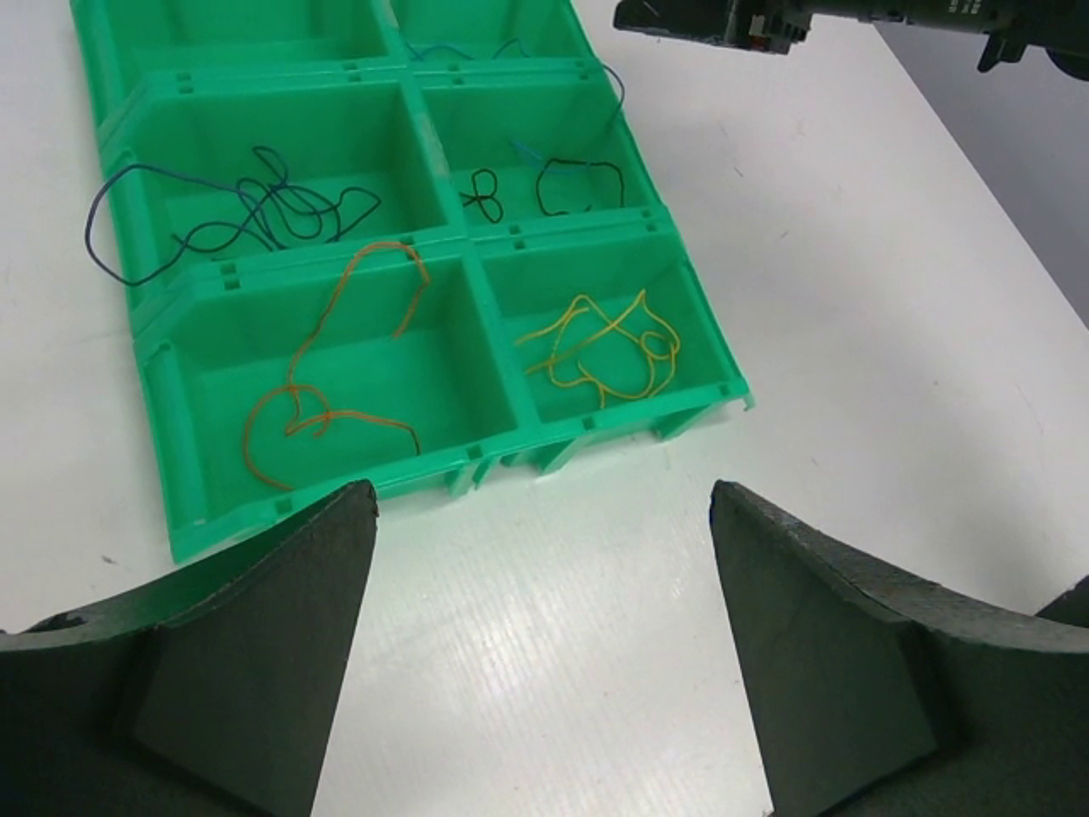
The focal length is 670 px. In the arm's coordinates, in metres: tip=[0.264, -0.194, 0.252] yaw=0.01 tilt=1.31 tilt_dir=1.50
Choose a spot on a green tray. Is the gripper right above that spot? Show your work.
Green tray: pixel (334, 84)
Where the gripper would land: (420, 620)
Offset right in the image ≈ -0.079 m
Offset up in the image ≈ 0.282 m
Image right, in the arm's axes = (cos(yaw), sin(yaw)) = (cos(0.01), sin(0.01)) = (1.000, 0.010)
Image up, in the arm's axes = (-sin(yaw), cos(yaw)) = (-0.010, 1.000)
Move = offset right × image right + offset up × image up = -0.079 × (1.000, 0.010) + 0.282 × (-0.010, 1.000) = (-0.082, 0.281) m
Goal = tip + move = (0.264, -0.194) + (-0.082, 0.281) = (0.182, 0.087) m
Distance to move = √((-0.082)² + 0.281²) = 0.293 m
Lined up (within 0.02 m)? 0.293 ≥ 0.02, so no
